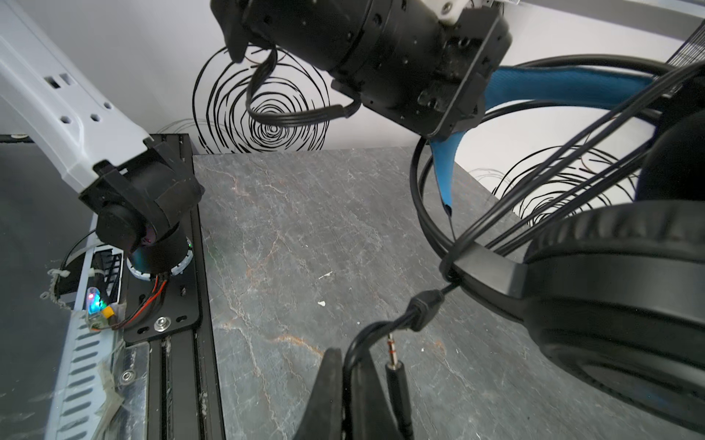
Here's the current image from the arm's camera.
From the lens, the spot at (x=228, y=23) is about 118 millimetres away.
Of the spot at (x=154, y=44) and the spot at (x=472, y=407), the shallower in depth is the spot at (x=472, y=407).
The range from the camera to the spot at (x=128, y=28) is 399 millimetres.
